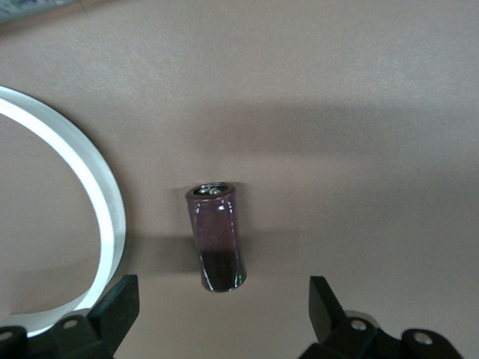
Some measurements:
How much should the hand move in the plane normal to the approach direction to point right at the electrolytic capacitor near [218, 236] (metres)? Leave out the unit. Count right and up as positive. (-0.003, 0.030)
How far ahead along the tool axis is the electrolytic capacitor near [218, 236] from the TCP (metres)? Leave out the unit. 0.007
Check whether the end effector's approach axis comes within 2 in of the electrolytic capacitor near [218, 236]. Yep
